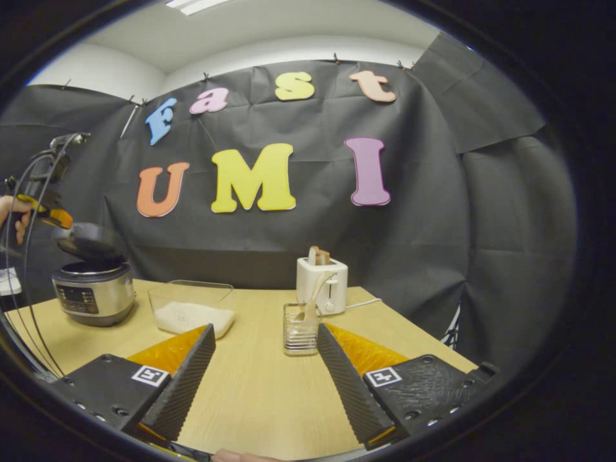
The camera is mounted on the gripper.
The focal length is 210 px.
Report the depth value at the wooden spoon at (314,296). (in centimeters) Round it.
It's 44 centimeters away.

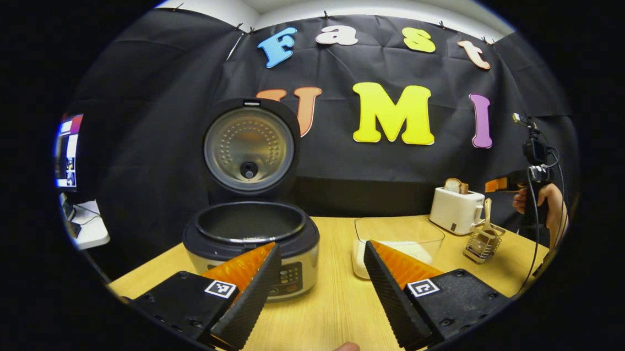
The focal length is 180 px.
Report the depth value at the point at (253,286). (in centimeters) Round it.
It's 8 centimeters away.

